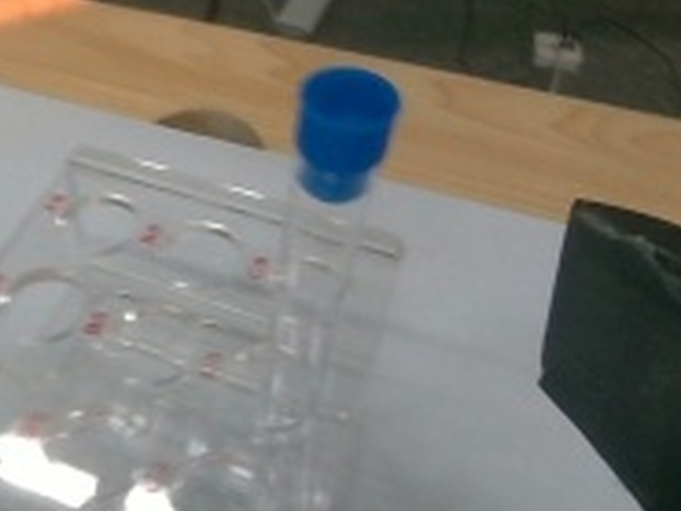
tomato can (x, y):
no tomato can visible
blue-capped tube (x, y):
x=344, y=137
the surface at x=414, y=226 camera distance:
27.5 centimetres
